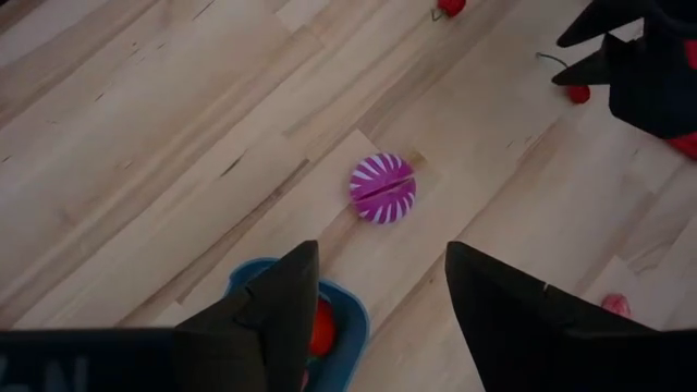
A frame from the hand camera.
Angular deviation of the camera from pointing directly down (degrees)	11
